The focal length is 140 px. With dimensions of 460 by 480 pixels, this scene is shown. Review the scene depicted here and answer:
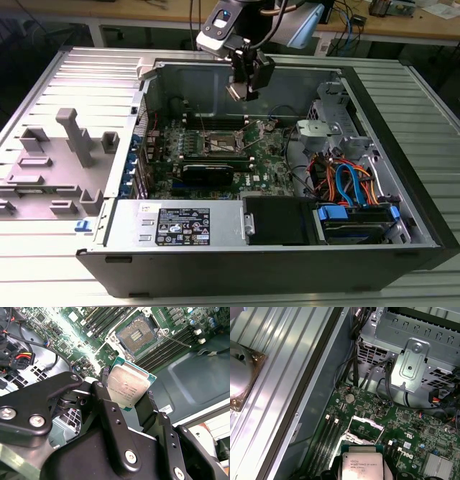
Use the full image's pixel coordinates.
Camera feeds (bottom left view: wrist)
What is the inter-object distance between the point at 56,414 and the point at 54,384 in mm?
22

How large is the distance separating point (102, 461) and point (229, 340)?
0.28 metres

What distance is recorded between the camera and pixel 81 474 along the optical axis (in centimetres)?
5.3

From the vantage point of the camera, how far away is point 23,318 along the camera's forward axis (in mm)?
248

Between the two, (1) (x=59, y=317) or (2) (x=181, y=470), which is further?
(1) (x=59, y=317)

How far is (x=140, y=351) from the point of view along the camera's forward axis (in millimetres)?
279

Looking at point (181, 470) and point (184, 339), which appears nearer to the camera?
point (181, 470)

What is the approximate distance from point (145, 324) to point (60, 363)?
0.632 ft

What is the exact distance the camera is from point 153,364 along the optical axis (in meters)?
0.29

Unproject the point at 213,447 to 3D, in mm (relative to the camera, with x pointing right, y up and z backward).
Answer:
(272, -152, -386)

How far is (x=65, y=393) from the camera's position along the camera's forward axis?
0.10 meters

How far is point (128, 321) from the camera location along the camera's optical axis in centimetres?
24.9

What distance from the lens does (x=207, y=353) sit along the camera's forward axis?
0.817ft

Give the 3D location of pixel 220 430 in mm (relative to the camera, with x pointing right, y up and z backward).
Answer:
(337, -119, -447)

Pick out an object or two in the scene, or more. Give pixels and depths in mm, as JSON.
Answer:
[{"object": "cpu", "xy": [132, 383], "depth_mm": 146}]

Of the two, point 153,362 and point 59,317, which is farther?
point 153,362

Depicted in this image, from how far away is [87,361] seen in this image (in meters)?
0.29

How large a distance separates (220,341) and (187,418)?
0.541 ft
